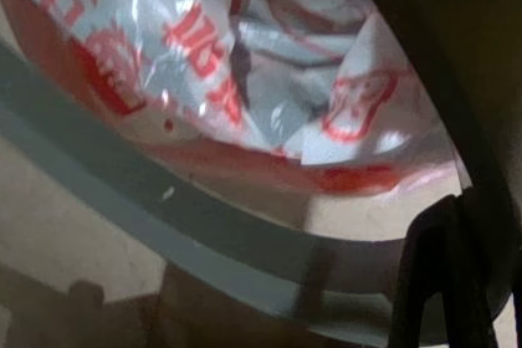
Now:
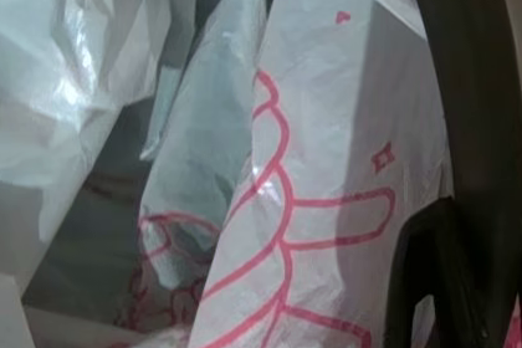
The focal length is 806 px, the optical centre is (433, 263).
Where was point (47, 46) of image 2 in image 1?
out of view
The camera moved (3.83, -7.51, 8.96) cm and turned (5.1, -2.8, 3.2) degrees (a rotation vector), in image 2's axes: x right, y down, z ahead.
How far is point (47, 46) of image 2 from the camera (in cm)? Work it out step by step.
In image 1: out of view, so can't triangulate
Depth by eye ≈ 22.2 cm
